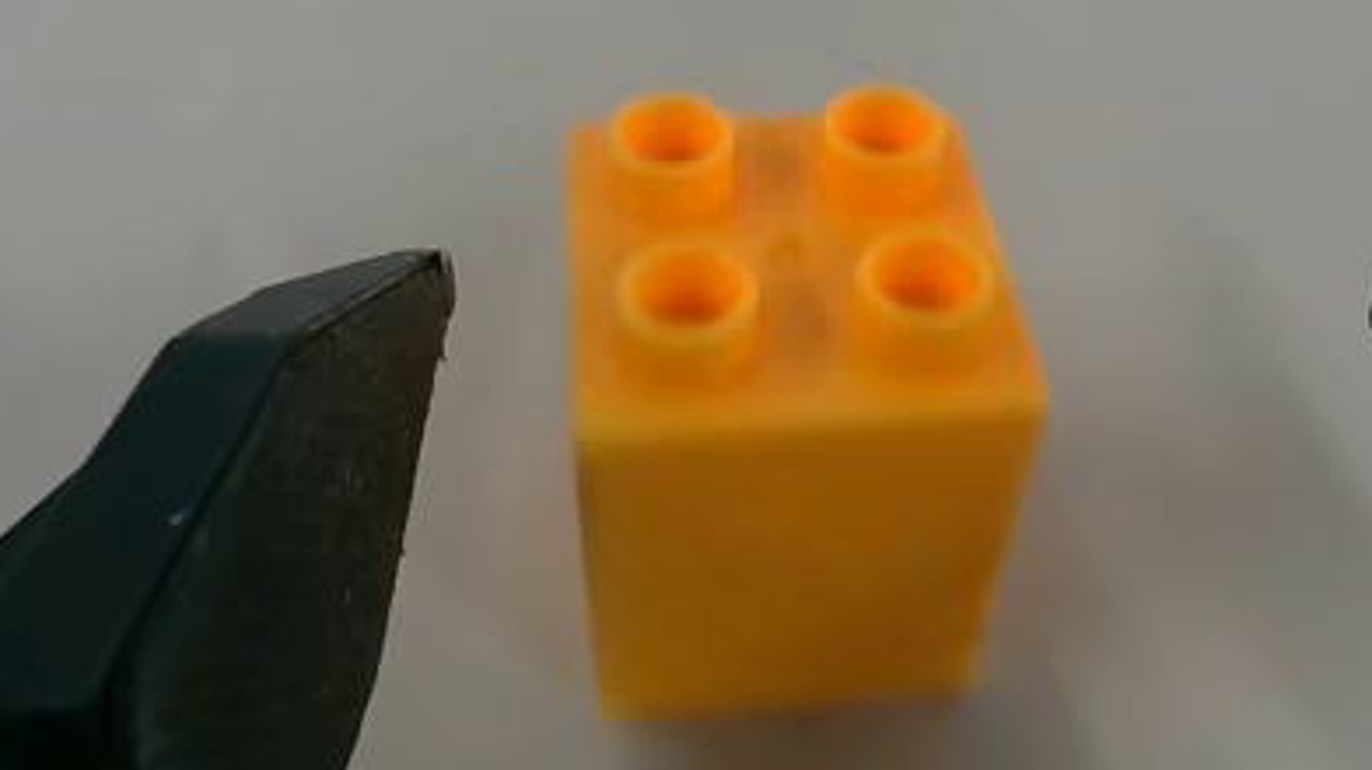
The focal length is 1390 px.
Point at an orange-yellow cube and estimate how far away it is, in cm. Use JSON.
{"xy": [799, 432], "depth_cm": 9.4}
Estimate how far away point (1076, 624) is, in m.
0.120
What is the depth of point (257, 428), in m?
0.068
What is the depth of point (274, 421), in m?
0.070
